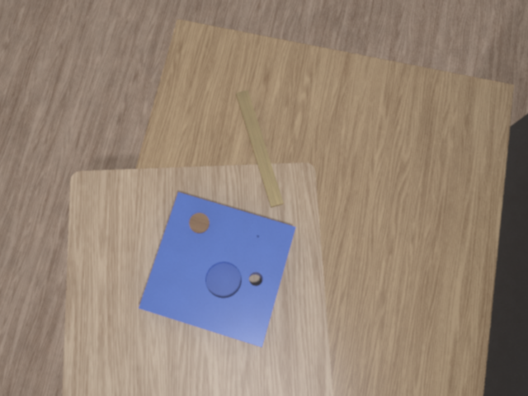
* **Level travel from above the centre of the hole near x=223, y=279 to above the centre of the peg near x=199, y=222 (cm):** 9.4 cm
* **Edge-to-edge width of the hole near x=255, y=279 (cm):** 2.1 cm
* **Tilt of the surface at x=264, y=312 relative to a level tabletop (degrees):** 0°
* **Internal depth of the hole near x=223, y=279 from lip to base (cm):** 2.0 cm
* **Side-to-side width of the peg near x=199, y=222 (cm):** 3.1 cm
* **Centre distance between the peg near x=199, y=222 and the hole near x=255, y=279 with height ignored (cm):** 12.1 cm
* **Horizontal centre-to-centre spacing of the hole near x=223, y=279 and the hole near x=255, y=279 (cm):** 4.9 cm
